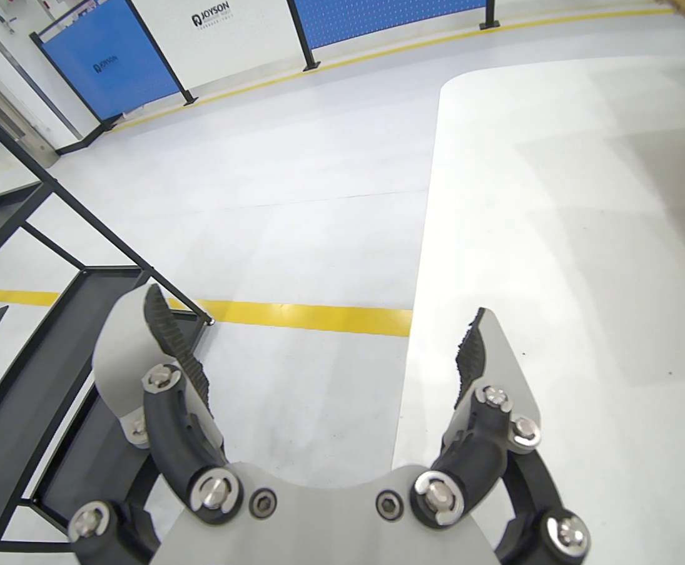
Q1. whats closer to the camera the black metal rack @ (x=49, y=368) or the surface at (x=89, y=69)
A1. black metal rack @ (x=49, y=368)

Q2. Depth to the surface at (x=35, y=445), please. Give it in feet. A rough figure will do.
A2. 2

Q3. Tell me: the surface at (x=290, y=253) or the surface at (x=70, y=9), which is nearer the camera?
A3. surface at (x=290, y=253)

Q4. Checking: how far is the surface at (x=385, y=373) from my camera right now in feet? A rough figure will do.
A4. 3

